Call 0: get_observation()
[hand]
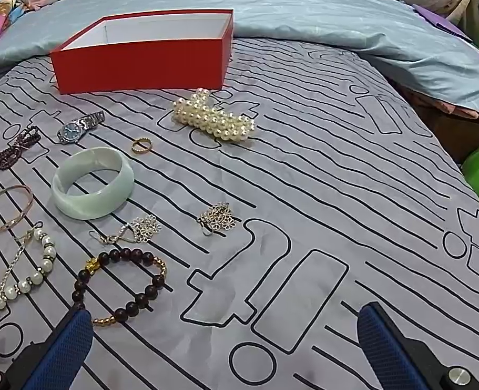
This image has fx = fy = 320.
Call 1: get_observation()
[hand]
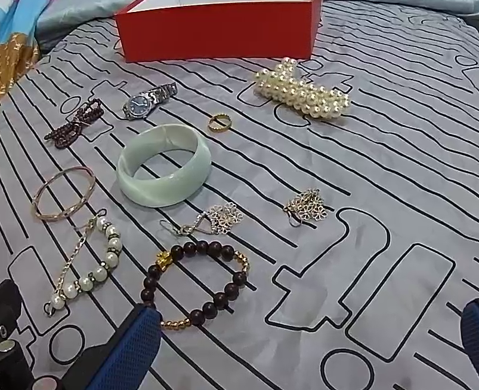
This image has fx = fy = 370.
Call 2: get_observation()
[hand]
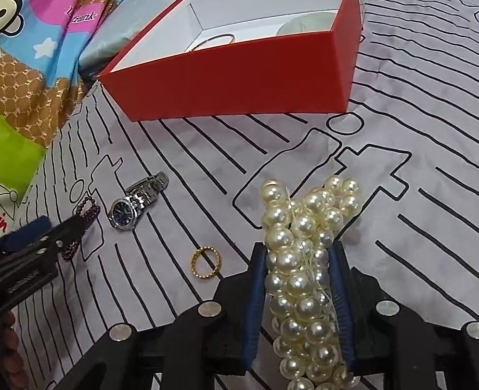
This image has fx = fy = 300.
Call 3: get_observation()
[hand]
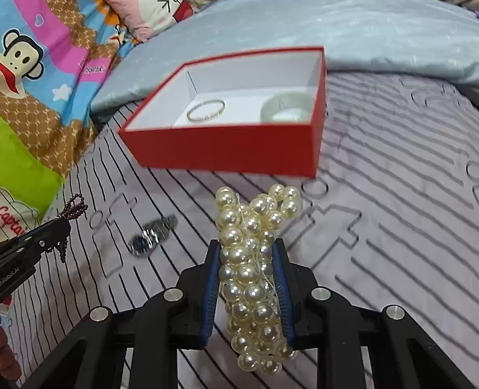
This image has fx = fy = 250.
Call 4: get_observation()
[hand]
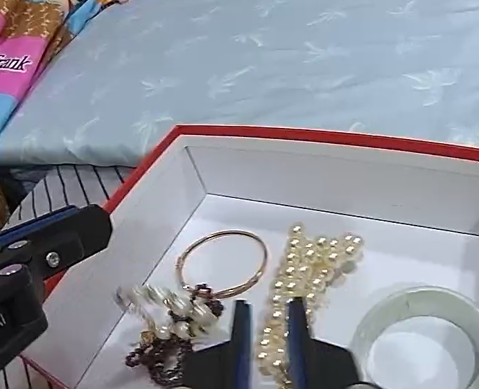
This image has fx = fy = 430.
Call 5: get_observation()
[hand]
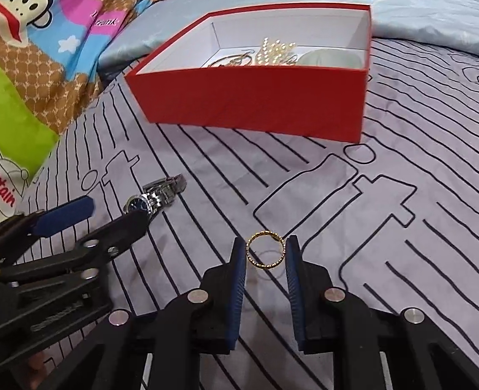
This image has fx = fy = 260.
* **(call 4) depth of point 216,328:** 242 mm
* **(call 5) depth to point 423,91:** 199 mm
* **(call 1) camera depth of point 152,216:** 252 mm
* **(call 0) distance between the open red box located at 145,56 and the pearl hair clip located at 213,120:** 140 mm
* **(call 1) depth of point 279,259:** 213 mm
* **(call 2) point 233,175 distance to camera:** 205 mm
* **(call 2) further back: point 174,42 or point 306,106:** Point 174,42
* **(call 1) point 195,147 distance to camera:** 286 mm
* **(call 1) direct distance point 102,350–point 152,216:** 168 mm
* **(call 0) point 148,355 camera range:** 163 mm
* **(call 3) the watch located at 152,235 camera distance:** 237 mm
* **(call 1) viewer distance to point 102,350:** 87 mm
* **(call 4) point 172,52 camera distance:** 485 mm
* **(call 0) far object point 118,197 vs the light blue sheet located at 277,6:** The light blue sheet located at 277,6
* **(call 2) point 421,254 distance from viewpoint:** 125 mm
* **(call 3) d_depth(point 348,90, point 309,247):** 111 mm
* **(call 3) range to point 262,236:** 123 mm
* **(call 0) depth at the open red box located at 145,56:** 357 mm
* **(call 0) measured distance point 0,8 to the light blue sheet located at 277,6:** 752 mm
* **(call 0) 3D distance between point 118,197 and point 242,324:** 137 mm
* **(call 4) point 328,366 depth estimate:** 89 mm
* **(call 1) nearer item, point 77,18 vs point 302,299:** Point 302,299
